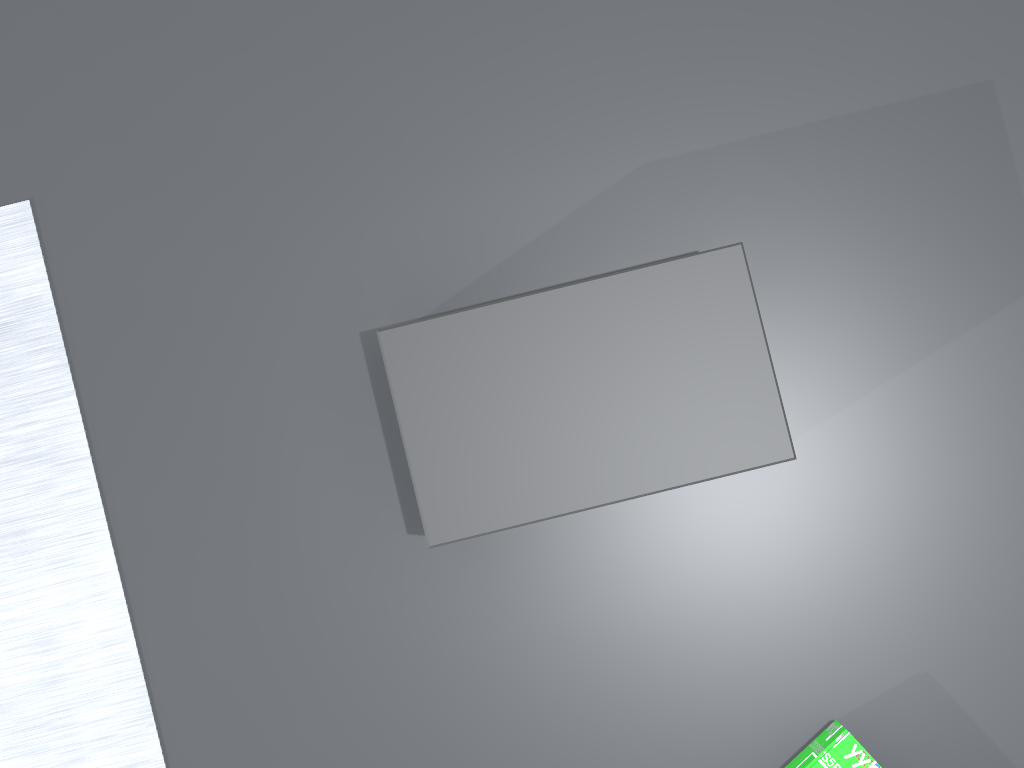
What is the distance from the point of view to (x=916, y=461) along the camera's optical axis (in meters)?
0.437

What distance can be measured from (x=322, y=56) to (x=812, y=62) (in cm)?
17.3

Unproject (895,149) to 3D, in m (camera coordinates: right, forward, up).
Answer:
(0.135, 0.441, 0.082)

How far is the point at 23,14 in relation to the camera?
44.2 cm

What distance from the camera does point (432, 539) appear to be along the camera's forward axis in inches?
15.42

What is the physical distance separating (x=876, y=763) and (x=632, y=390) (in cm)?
15.3

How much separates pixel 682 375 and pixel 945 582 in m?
0.128

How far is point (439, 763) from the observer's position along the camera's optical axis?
43.3 cm

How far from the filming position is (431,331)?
15.51 inches

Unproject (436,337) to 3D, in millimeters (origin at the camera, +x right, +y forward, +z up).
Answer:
(-24, 394, 15)

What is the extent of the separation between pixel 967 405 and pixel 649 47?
0.168m

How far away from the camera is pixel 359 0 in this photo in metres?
0.443

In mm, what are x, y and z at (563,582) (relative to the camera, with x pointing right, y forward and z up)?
(18, 436, -69)

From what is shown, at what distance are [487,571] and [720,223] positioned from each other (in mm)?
146

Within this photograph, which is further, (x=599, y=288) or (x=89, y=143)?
(x=89, y=143)

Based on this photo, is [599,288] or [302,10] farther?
[302,10]

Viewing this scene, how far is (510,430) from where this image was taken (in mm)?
393

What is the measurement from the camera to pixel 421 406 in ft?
1.290

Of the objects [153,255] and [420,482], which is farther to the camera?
[153,255]

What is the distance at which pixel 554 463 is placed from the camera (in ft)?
1.288

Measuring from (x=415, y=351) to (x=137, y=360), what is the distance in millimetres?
110
